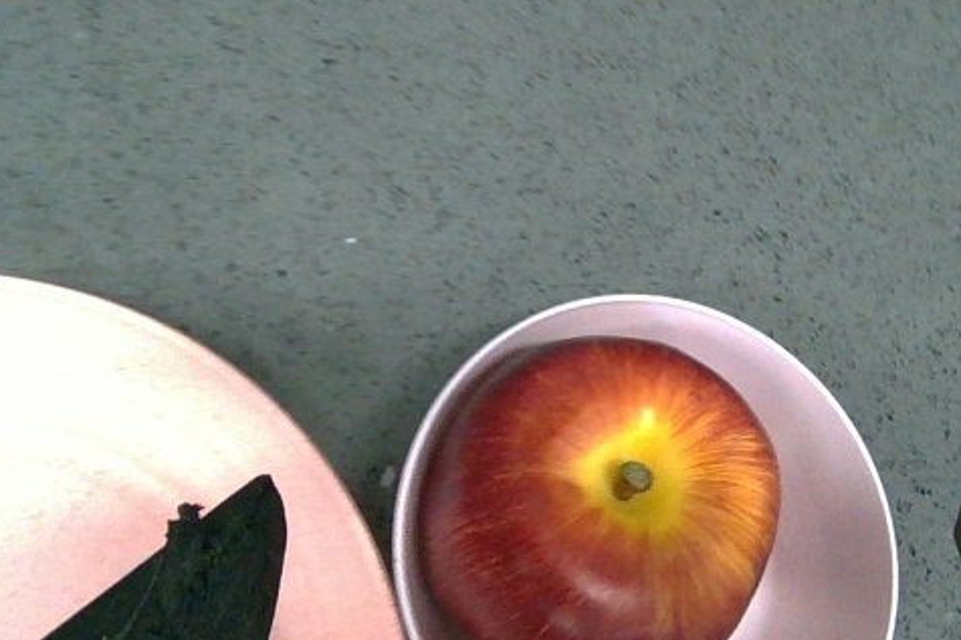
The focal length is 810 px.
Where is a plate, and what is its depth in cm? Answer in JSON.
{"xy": [61, 418], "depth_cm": 19.7}
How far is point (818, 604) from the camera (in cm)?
20.3
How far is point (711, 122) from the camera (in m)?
0.291
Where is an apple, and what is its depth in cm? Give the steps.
Position in the image: (600, 507)
Endpoints: (479, 392), (726, 639)
Size in the image = sqrt((726 - 479)^2 + (639 - 392)^2) = 349 px
True size ≈ 7.0 cm
Distance = focal length * true size / size in the image = 810 * 7.0 / 349 = 16.2 cm
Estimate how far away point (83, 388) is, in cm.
19.5
